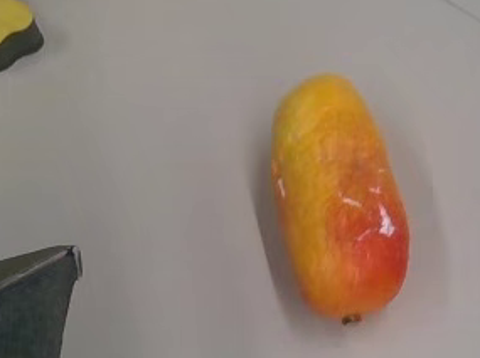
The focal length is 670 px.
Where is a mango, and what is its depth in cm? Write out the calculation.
Position in the image: (339, 195)
Edges: (279, 216), (395, 180)
Apparent size = √((395 − 279)² + (216 − 180)²) = 121 px
Real size ≈ 5.0 cm
Depth = focal length × real size ÷ apparent size = 670 × 5.0 ÷ 121 = 27.7 cm
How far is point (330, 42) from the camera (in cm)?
36.0
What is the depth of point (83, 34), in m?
0.361
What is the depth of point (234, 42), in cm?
35.6
